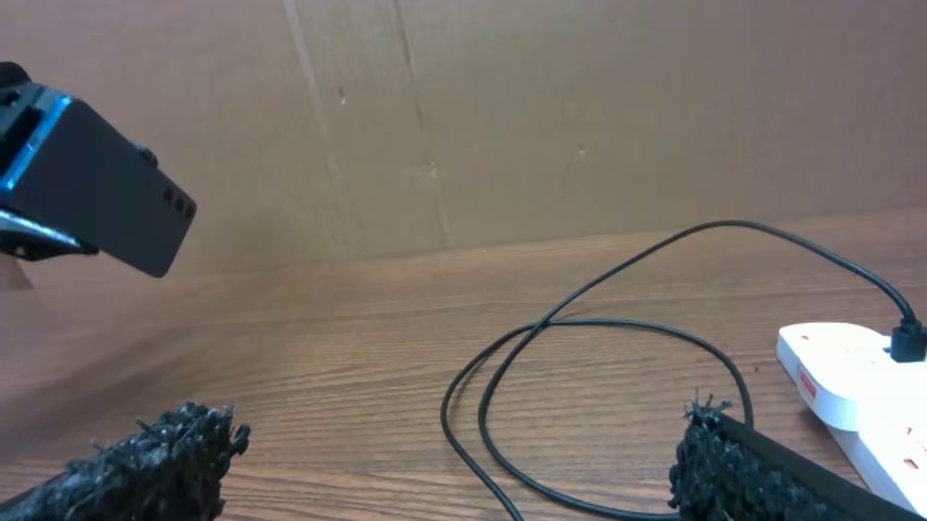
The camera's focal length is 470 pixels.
Operator: What's the forward offset of the connector from the fingertips along the tool axis, in cm?
Robot: about 14.0 cm
Operator: Does aligning the hand with the connector involve moving right?
Robot: yes
Operator: The gripper must shift which way to line up with the power strip, left or right?
Robot: right
